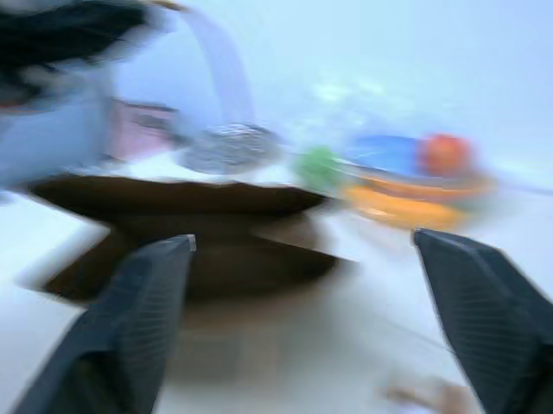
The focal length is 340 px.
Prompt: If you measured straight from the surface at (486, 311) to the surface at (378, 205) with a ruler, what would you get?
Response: Approximately 406 mm

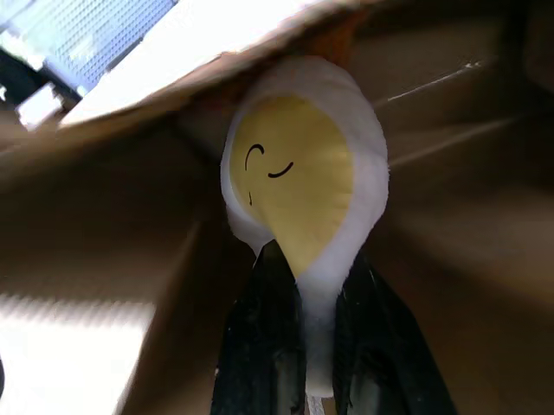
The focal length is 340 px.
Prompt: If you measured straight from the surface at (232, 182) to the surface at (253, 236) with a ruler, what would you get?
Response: Approximately 17 mm

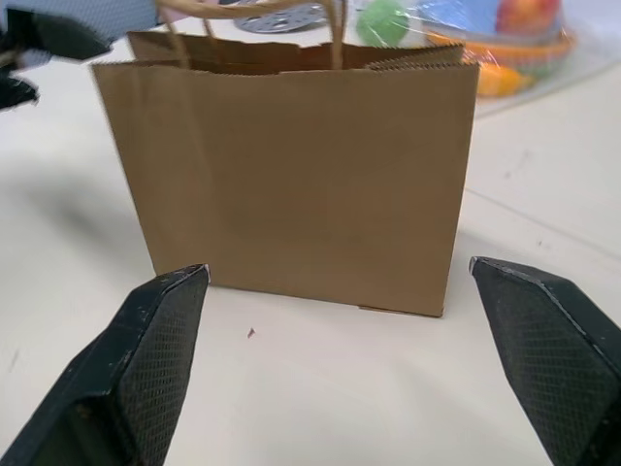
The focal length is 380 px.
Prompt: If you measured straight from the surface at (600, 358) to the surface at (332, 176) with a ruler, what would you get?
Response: Approximately 150 mm

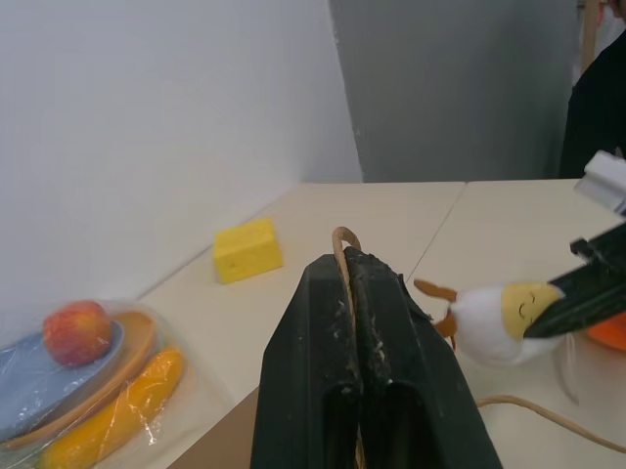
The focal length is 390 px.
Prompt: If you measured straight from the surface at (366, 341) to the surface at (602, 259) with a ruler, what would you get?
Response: Approximately 217 mm

